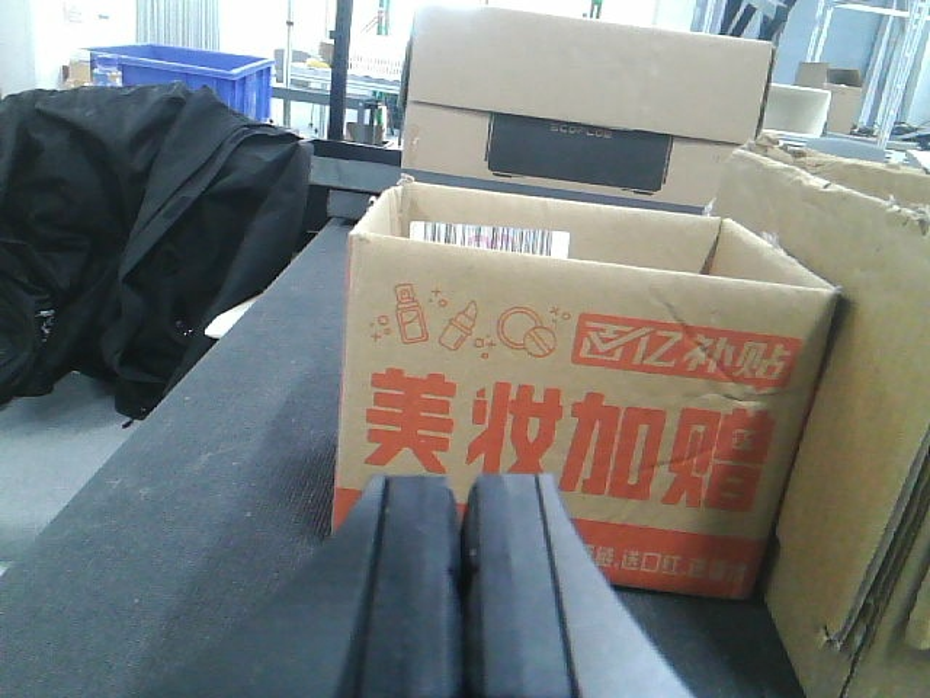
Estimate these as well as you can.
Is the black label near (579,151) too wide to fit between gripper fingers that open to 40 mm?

Yes

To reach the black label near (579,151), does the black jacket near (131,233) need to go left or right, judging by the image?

Right

